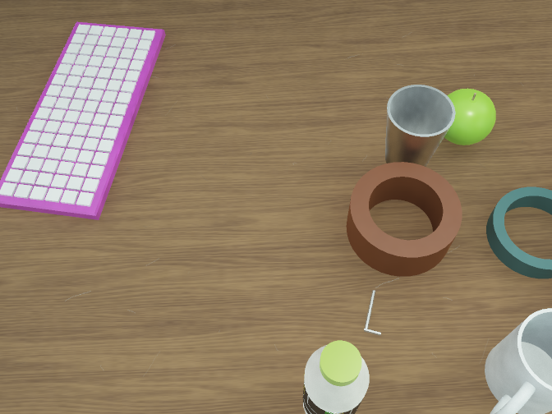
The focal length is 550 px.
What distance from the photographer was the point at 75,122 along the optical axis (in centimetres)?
68.7

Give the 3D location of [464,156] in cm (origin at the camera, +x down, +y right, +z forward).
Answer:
(-6.0, 22.5, 66.2)

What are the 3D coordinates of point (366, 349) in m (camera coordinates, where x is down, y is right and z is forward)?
(0.142, 0.090, 0.550)

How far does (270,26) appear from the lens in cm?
78.3

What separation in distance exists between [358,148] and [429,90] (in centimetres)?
11.1

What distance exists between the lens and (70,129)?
2.227 ft

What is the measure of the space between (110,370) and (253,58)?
44.0 cm

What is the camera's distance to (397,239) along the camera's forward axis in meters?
0.556

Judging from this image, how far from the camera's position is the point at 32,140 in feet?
2.205

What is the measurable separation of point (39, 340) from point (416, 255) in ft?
1.283

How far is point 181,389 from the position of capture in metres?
0.535

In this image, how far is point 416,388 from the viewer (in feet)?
1.739

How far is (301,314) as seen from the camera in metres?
0.570

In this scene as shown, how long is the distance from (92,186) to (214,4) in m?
0.347

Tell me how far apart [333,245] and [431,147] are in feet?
0.487

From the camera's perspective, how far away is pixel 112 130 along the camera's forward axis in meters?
0.676

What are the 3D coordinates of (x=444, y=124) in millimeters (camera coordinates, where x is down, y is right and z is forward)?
(-90, 184, 603)

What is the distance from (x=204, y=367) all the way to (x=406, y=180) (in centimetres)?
28.7
